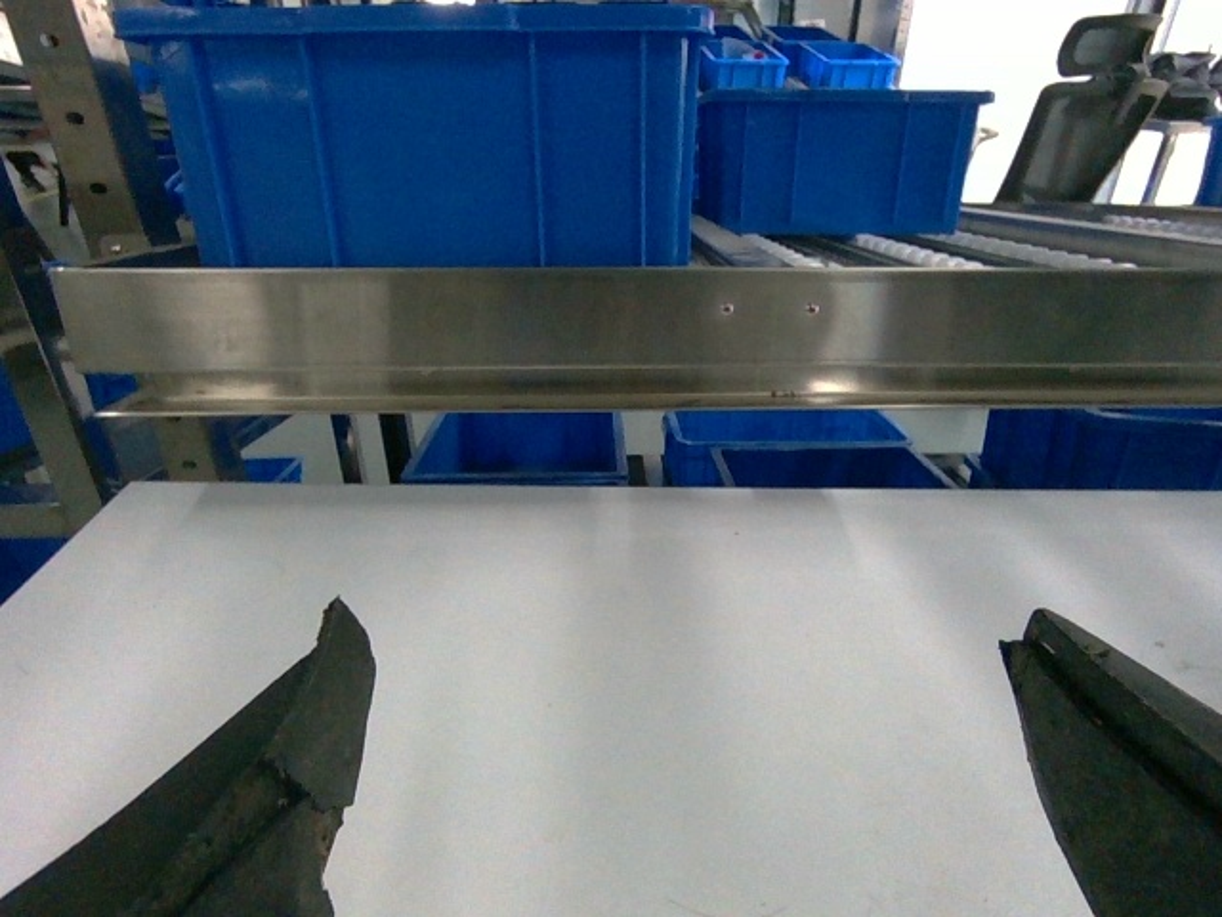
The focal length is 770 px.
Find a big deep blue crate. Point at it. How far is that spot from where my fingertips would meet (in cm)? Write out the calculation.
Where the fingertips would meet: pixel (700, 646), depth ~ 10.0 cm
Big deep blue crate: pixel (516, 134), depth ~ 47.8 cm
Forward = object depth - fingertip depth = 47.8 - 10.0 = 37.8 cm
Right of the fingertips ~ -8.2 cm
Down from the fingertips ~ -23.4 cm
Total distance = sqrt(forward**2 + right**2 + down**2) = sqrt(37.8**2 + (-8.2)**2 + (-23.4)**2) = 45.2 cm
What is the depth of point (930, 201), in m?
1.006
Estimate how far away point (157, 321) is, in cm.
51.2
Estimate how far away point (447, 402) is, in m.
0.549
